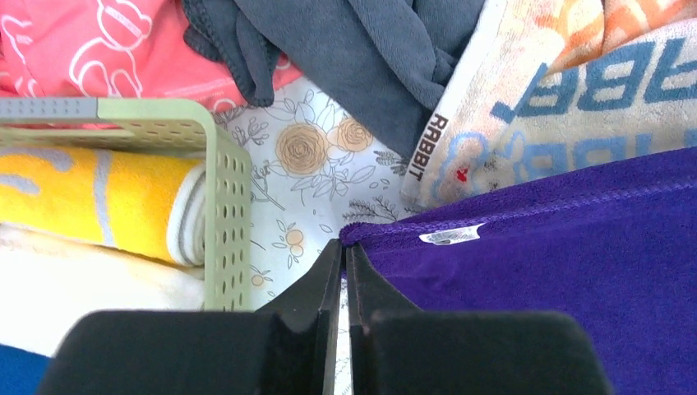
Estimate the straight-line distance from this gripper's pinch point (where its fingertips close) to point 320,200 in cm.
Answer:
11.5

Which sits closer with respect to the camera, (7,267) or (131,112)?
(131,112)

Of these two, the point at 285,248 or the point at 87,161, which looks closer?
the point at 87,161

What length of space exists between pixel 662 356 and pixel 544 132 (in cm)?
17.0

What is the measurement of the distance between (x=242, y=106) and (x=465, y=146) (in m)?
0.162

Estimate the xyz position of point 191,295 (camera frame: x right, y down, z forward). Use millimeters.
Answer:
(-93, 55, 205)

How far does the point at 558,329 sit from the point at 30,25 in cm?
27.9

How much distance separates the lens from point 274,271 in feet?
0.856

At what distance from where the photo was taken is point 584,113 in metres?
0.239

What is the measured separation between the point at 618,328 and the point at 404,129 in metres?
0.197

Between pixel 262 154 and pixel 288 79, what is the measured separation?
0.057m

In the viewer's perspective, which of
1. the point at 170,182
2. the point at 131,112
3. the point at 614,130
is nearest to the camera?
the point at 131,112

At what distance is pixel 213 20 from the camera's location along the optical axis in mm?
229

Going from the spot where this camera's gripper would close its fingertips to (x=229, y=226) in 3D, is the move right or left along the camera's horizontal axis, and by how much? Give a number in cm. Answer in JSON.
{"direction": "left", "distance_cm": 7.1}

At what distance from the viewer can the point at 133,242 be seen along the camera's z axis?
0.204 m

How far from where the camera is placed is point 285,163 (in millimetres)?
262

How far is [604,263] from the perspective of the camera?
226 millimetres

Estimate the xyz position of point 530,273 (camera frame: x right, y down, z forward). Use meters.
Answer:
(0.115, 0.046, 0.224)

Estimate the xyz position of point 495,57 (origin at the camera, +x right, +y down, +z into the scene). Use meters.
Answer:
(0.089, -0.088, 0.216)

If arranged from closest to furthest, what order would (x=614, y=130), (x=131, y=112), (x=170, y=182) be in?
1. (x=131, y=112)
2. (x=170, y=182)
3. (x=614, y=130)

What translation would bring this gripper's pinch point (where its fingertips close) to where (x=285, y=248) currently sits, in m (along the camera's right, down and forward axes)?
(-0.045, 0.015, 0.112)

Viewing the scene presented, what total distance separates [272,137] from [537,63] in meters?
0.182

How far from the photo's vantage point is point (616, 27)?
8.75 inches

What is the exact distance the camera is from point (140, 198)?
0.197m

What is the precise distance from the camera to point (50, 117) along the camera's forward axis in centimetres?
18.1

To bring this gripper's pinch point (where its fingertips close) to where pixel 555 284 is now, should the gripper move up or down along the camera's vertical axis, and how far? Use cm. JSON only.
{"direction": "down", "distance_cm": 3.4}

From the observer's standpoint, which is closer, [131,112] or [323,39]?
[131,112]
